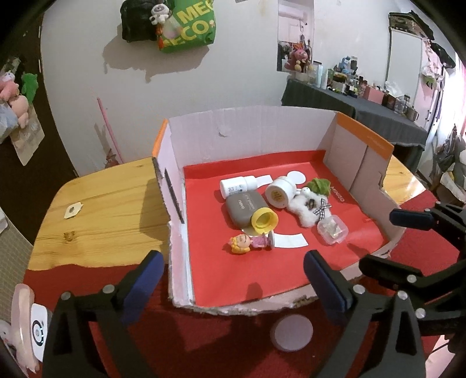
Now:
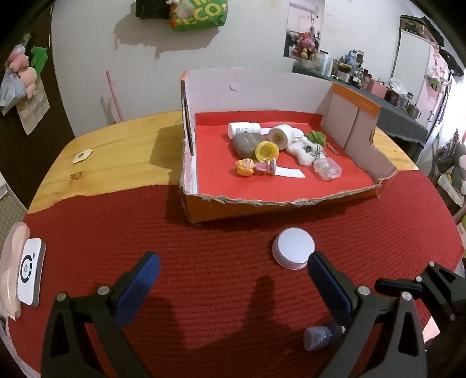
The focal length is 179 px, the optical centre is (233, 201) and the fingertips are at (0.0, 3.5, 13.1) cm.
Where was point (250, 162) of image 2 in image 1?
[245, 240]
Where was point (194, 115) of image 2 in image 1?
[182, 169]
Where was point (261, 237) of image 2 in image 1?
[258, 326]
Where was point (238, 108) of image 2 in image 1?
[230, 157]
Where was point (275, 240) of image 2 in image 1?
[273, 330]
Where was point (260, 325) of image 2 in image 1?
out of view
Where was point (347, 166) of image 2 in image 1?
[353, 217]
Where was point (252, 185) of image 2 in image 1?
[250, 266]
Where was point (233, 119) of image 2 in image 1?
[225, 173]
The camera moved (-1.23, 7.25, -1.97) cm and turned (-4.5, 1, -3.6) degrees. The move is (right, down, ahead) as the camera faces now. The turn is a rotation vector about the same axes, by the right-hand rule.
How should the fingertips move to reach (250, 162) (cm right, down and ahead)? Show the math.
In image 1: (245, 240)
Lens distortion: small
Without the rotation = (245, 240) rotated by (4.5, -1, 3.6) degrees = (240, 226)
Parallax in y = 226 - 162 = 64 px
Pixels from centre = 226 - 201 = 25 px
Depth = (focal length * move down - pixels from centre * move ahead) / parallax = (179 * 7.25 - 25 * (-1.97)) / 64 = (1297.75 - (-49.25)) / 64 = 1347 / 64 = 21.0 cm
Right of the camera = (x - centre x) * depth / focal length = (250 - 233) * 21.0 / 179 = 2.0 cm
Down from the camera = (y - centre y) * depth / focal length = (162 - 201) * 21.0 / 179 = -4.6 cm
Offset = (right, down, depth) - fingertips = (2.0, -4.6, 21.0) - (0.0, 3.5, 13.1) = (2.0, -8.1, 7.9) cm
Between the fingers? no
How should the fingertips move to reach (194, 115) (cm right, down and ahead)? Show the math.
In image 1: (182, 169)
Lens distortion: too large to triangulate
Depth ~ 27.9 cm
Right of the camera ~ -6.7 cm
Down from the camera ~ -14.9 cm
Offset = (right, down, depth) - fingertips = (-6.7, -14.9, 27.9) - (0.0, 3.5, 13.1) = (-6.7, -18.4, 14.8) cm
Between the fingers? no
